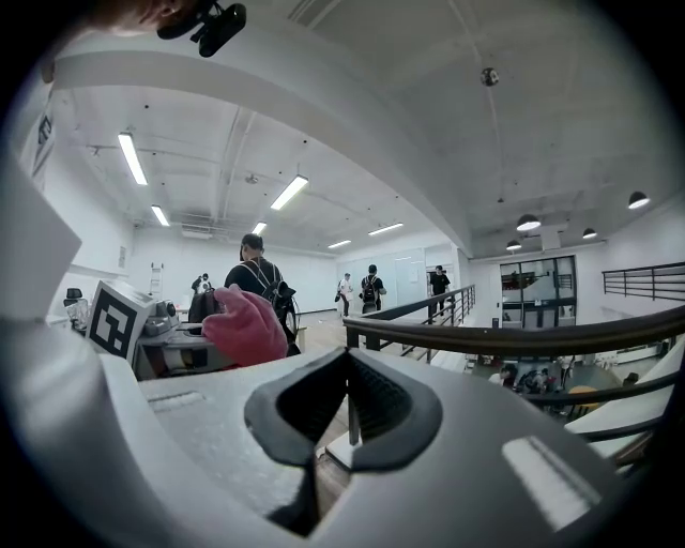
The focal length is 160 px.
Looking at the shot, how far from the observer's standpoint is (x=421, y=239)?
514.0cm

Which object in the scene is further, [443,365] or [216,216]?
[216,216]

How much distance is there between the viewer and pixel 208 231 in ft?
13.745

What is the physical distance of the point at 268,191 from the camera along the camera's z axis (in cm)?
360.4

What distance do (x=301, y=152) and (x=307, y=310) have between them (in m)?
5.632

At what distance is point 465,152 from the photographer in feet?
7.528

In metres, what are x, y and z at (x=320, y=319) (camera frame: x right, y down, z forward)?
(-0.978, 1.744, 5.524)

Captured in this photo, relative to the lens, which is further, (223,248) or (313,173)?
(223,248)

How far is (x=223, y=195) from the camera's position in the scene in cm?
316.3

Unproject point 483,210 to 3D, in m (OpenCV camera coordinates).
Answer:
(4.412, -1.964, 4.192)

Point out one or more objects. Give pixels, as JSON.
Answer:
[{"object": "cloth", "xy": [246, 328]}, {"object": "handrail", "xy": [515, 341]}]

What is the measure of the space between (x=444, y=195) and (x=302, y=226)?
5.122m

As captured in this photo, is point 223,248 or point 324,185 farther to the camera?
point 223,248

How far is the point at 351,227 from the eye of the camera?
252.67 inches

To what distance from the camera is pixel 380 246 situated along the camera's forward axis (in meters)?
6.253

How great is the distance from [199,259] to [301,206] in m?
4.023

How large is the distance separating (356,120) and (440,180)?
7.443 feet

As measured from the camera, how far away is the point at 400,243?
565.3 cm
